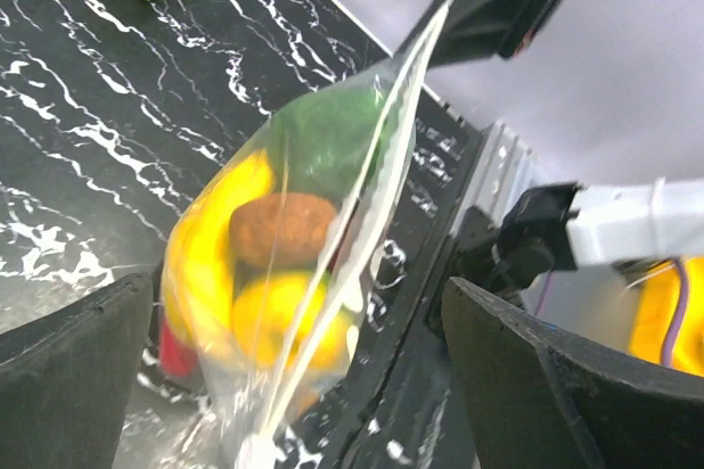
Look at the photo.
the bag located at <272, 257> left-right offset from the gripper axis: left: 1.4 cm
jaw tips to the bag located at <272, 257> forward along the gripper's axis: 8.3 cm
